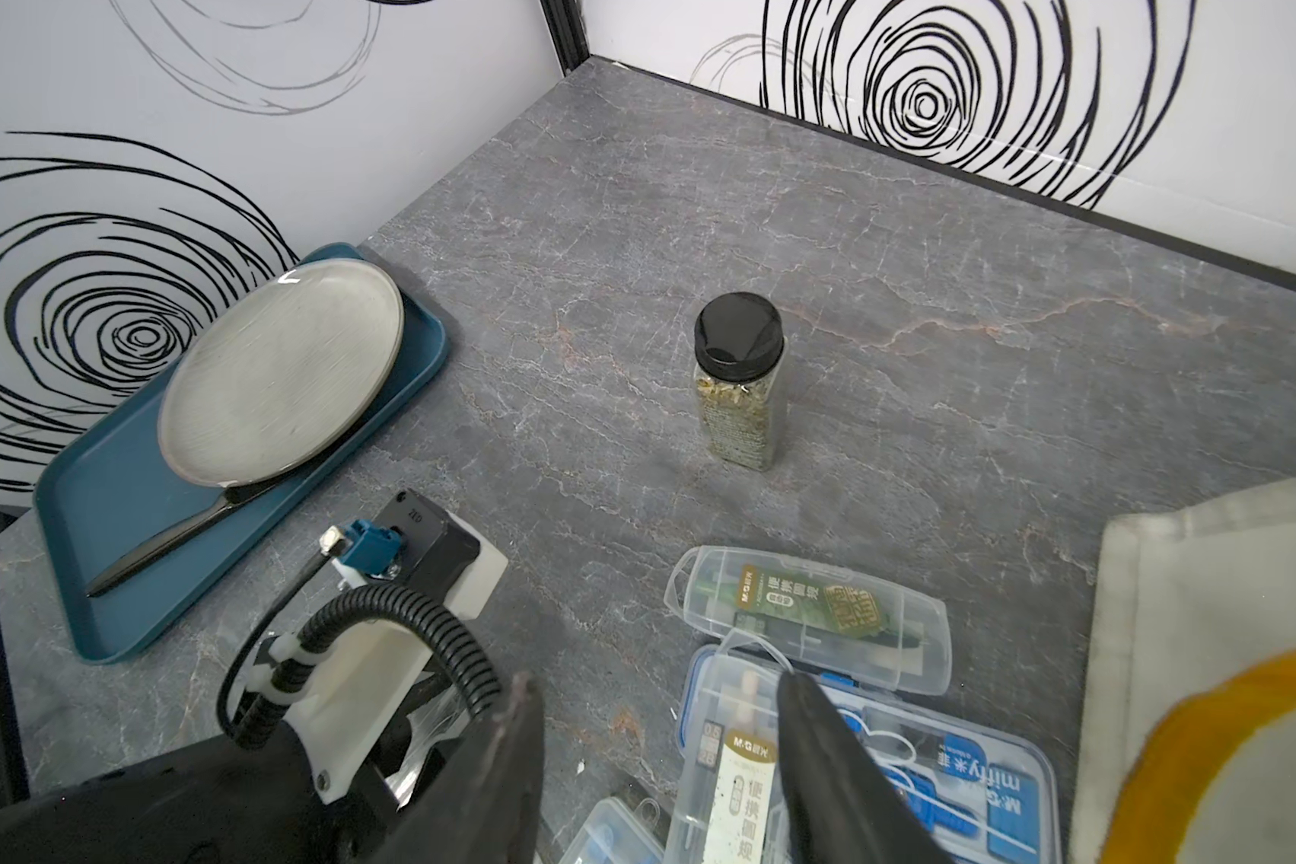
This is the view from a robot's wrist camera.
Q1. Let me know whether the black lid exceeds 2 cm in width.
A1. yes

